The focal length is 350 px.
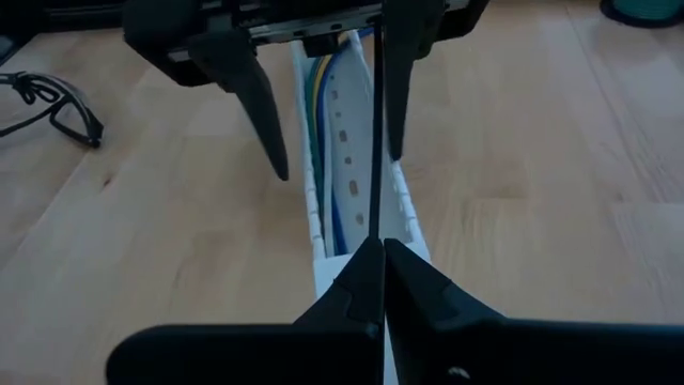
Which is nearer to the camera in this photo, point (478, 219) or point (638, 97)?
point (478, 219)

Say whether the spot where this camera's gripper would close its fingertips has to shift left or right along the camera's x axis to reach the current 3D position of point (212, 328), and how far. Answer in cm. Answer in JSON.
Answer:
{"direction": "left", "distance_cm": 2.5}

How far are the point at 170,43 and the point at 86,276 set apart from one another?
0.528 feet

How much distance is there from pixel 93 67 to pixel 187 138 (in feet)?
0.652

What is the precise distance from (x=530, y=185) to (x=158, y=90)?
34.0 centimetres

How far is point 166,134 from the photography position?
30.0 cm

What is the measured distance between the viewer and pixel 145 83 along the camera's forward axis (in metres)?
0.352

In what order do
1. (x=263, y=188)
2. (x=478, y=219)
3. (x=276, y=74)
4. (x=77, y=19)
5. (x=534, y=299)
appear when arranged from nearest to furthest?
(x=534, y=299)
(x=478, y=219)
(x=263, y=188)
(x=276, y=74)
(x=77, y=19)

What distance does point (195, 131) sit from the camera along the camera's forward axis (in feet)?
0.973

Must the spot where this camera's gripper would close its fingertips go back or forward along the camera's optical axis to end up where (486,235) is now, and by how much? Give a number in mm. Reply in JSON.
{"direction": "forward", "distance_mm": 95}

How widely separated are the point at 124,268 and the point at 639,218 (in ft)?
1.033

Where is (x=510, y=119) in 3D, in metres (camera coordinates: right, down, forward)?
(0.121, -0.055, 0.257)

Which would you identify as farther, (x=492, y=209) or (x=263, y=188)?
(x=263, y=188)

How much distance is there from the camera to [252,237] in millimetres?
225

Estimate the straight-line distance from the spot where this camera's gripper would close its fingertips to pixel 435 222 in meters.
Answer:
0.114

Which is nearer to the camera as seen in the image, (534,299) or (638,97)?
(534,299)

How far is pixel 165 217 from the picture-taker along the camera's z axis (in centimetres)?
24.5

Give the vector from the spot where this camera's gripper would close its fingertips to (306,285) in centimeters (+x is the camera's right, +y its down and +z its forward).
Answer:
(-3.4, 3.4, 9.3)

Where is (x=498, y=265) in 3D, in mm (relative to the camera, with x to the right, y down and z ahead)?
(84, 40, 193)

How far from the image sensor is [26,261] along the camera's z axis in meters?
0.238

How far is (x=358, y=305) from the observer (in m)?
0.065

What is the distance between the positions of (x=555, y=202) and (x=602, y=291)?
0.056 meters

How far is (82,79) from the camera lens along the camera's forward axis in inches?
14.69

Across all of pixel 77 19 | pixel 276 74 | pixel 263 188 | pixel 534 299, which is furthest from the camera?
pixel 77 19

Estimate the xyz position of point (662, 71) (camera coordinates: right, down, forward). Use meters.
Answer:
(0.242, -0.094, 0.265)

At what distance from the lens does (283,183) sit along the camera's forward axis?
24.9 centimetres

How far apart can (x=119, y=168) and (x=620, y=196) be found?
358 mm
